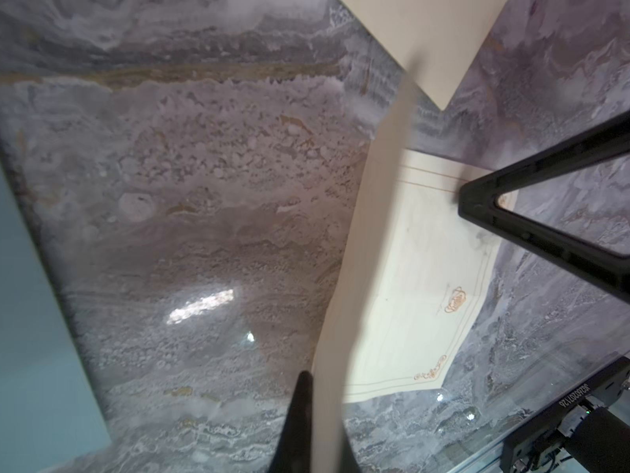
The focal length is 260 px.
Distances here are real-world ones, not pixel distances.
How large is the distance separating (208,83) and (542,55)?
159 mm

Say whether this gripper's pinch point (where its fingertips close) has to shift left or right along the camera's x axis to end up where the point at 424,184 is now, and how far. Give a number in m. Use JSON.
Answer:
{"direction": "right", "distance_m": 0.054}

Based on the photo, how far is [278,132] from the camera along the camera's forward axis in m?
0.099

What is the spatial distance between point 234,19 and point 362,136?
0.059m

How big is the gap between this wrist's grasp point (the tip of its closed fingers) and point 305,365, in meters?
0.052

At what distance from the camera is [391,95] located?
110 millimetres

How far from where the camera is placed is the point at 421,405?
0.201 metres

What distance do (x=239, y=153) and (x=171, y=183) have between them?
0.026m

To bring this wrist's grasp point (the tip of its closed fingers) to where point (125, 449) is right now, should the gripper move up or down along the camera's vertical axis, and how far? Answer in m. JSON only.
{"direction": "down", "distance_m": 0.043}

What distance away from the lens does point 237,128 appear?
94 mm

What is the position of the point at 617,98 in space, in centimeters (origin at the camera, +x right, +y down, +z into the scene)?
(18.6, -7.9, 16.2)

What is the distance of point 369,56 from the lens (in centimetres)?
10.1

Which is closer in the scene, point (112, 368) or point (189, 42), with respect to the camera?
point (189, 42)

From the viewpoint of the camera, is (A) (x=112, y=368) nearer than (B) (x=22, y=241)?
No

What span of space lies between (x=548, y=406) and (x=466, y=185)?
322 millimetres

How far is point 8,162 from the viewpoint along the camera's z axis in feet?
0.248

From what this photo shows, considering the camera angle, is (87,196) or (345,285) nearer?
(87,196)

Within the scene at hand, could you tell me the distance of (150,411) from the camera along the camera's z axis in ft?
0.395

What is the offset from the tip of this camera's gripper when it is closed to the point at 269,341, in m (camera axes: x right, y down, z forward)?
(-0.022, -0.001, 0.035)

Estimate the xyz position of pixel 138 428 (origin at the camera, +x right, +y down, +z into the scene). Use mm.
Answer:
(-81, 82, 122)

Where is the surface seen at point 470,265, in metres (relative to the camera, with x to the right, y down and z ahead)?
(0.096, 0.017, 0.164)

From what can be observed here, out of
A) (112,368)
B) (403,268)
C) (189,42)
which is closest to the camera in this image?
(189,42)

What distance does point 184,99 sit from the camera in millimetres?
85

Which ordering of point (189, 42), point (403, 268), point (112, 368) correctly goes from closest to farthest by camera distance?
point (189, 42) → point (112, 368) → point (403, 268)

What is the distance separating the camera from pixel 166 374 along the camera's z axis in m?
0.117

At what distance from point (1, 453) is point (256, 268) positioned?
117 millimetres

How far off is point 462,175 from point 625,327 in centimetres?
34.2
